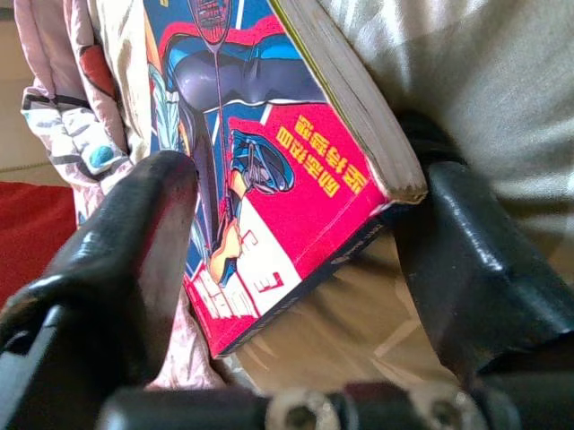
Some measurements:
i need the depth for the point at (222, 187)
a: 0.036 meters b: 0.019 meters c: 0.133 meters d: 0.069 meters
c
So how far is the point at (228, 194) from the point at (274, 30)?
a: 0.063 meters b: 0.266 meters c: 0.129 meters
a
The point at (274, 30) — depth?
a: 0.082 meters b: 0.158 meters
a
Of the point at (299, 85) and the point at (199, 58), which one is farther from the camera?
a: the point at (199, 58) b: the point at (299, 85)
a
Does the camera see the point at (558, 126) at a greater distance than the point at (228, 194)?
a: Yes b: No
b
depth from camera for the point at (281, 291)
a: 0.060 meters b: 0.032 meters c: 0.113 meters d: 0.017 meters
c
